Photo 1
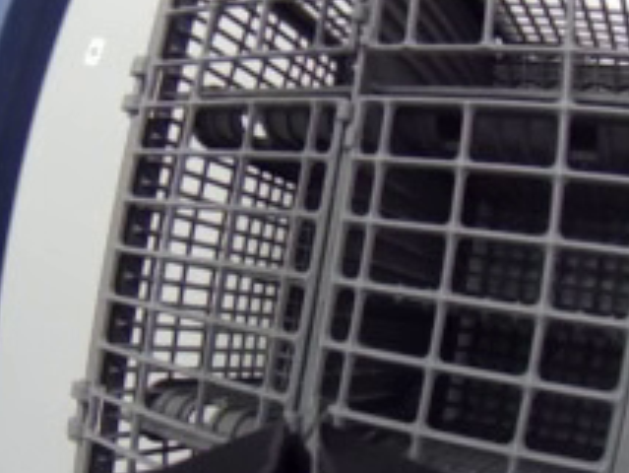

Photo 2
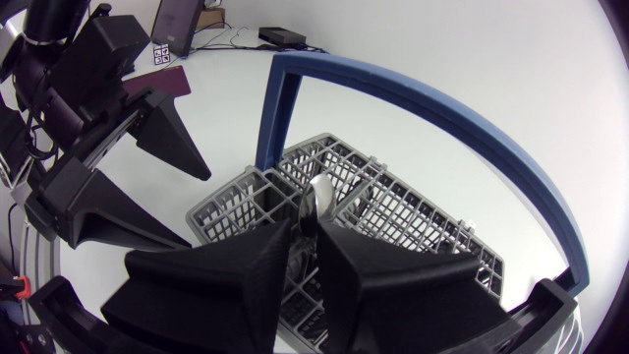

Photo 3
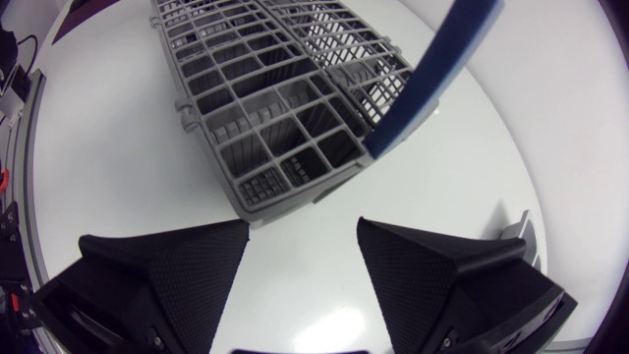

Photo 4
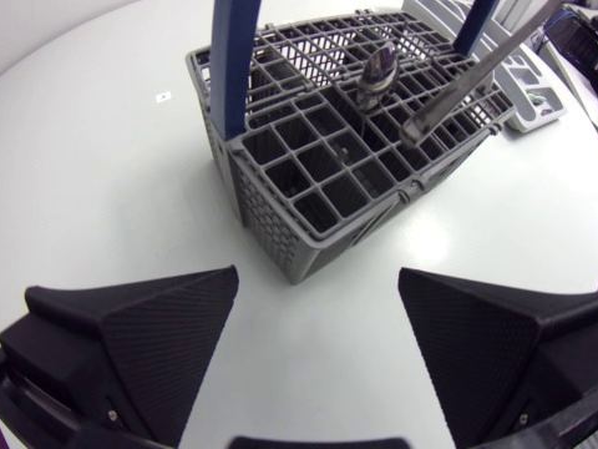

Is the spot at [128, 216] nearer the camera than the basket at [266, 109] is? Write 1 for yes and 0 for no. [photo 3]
0

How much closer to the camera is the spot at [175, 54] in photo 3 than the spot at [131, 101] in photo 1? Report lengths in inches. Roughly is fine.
4

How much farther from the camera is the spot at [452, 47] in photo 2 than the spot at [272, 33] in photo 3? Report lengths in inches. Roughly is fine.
13

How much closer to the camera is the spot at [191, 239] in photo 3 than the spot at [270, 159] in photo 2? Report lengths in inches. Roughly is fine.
4

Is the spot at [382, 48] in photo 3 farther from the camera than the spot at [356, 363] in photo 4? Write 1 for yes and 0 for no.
0

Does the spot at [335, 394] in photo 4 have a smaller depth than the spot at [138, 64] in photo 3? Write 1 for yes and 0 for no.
1

